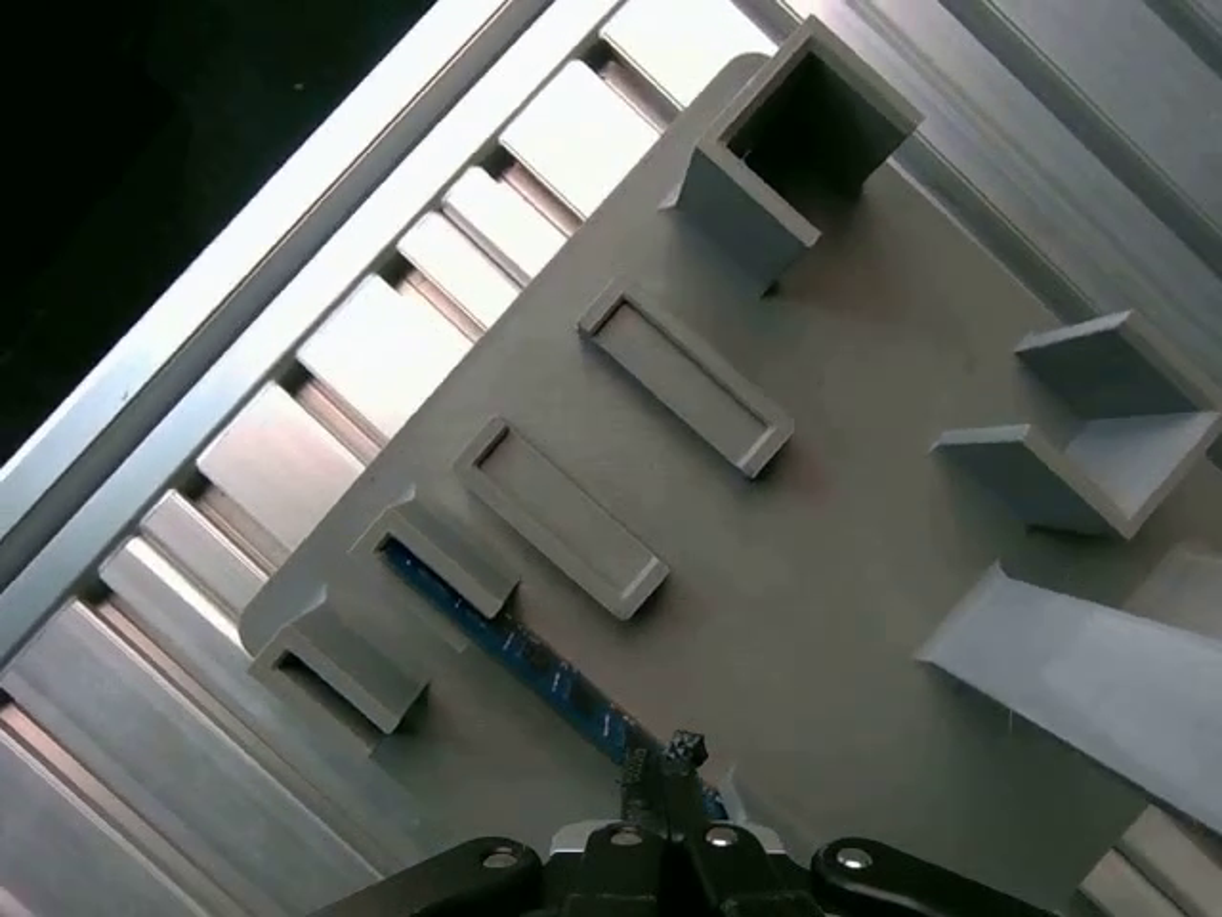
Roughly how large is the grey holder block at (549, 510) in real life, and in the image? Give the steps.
True size ≈ 5.8 cm
Opposite edges: (471, 442), (648, 596)
Apparent size = √((648 − 471)² + (596 − 442)²) = 235 px
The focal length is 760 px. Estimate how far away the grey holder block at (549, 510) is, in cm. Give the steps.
Distance from the camera = focal length × true size / apparent size = 760 × 5.8 / 235 = 18.8 cm
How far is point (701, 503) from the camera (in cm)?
19.8
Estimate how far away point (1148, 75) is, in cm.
20.5
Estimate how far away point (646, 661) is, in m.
0.20
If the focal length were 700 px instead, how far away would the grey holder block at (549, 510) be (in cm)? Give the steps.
Distance from the camera = focal length × true size / apparent size = 700 × 5.8 / 235 = 17.3 cm
